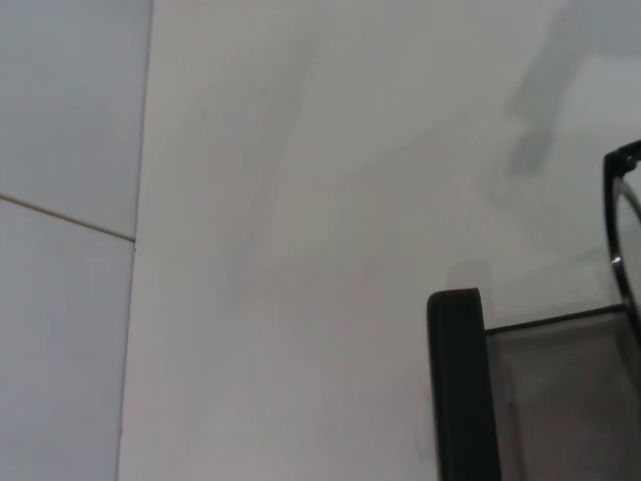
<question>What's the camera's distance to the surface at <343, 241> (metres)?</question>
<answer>Around 0.334m.</answer>
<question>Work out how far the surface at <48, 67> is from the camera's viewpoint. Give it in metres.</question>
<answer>I'd say 0.449m.</answer>
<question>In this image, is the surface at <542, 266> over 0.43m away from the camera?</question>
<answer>Nope.</answer>
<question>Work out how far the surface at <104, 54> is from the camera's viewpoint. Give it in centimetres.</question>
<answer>Its depth is about 49.2cm.</answer>
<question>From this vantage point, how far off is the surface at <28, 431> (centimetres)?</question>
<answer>Somewhere near 35.9cm.</answer>
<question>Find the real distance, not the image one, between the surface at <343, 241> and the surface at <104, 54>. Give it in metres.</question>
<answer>Somewhere around 0.285m.</answer>
